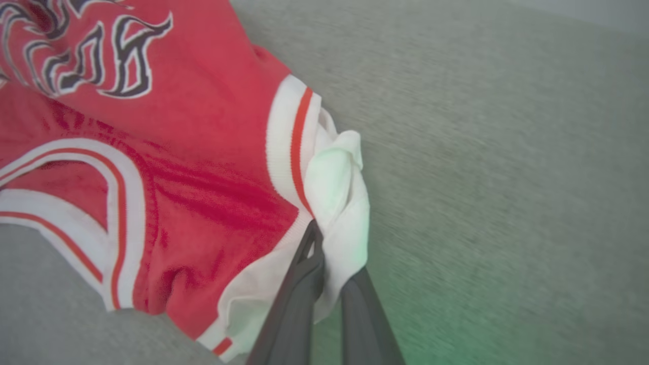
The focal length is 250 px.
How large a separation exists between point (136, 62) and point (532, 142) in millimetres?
250

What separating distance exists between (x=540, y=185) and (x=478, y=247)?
0.06 metres

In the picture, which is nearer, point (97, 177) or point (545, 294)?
point (545, 294)

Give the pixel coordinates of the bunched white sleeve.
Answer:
(339,203)

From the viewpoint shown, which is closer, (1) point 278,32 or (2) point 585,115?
(2) point 585,115

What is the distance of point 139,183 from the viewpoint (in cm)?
14.7

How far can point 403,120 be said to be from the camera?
0.508 ft

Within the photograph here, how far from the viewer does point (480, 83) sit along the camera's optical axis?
167 mm

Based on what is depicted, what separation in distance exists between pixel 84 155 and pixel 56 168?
0.02 m

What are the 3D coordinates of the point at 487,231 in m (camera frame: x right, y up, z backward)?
(0.084, -0.025, -0.126)

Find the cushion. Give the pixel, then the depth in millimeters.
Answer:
(507, 152), 144 millimeters

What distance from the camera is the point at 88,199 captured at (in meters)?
0.14

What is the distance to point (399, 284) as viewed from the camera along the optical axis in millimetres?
118

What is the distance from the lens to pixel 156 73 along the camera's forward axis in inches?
5.97

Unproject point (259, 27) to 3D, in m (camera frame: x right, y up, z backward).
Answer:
(-0.052, 0.128, -0.204)

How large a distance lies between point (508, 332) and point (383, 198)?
0.08 metres

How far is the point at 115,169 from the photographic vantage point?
0.498ft

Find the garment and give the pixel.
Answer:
(203, 178)

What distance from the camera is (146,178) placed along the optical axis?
0.486 feet

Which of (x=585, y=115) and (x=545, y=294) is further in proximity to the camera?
(x=585, y=115)
